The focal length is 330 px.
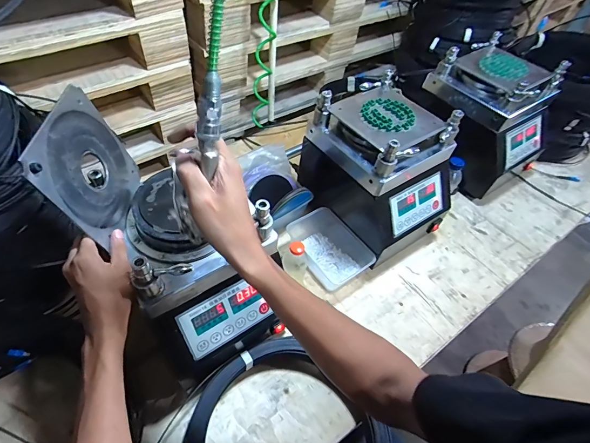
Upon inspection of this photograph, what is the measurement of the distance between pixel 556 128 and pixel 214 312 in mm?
1059

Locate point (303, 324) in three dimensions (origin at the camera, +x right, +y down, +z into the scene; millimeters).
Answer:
(7, 107, 347)

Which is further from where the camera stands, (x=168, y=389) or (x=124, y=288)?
(x=168, y=389)

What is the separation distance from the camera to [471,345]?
5.173 feet

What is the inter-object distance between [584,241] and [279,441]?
216.5 cm

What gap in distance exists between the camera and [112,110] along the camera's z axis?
0.91 m

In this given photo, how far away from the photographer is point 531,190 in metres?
1.01

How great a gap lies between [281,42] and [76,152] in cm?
80.5

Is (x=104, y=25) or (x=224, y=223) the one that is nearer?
(x=224, y=223)

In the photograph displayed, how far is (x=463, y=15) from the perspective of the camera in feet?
3.48

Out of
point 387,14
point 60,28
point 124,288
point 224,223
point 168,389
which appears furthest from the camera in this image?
point 387,14

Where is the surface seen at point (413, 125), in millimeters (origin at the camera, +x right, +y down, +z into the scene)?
(225, -184, 663)

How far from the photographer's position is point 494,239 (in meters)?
0.88

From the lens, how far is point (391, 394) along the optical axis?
1.230ft

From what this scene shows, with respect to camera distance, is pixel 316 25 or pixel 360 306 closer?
pixel 360 306

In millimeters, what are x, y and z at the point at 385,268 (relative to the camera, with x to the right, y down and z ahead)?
(200, 106, 777)

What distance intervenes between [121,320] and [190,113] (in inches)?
30.88

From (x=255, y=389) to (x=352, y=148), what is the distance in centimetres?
48.5

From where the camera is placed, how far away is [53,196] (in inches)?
13.84

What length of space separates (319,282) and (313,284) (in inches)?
0.54

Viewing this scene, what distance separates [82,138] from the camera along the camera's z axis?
41.7 cm

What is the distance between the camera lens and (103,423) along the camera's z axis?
31.4 cm

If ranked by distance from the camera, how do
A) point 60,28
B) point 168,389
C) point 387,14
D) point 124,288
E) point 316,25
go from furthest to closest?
point 387,14, point 316,25, point 60,28, point 168,389, point 124,288
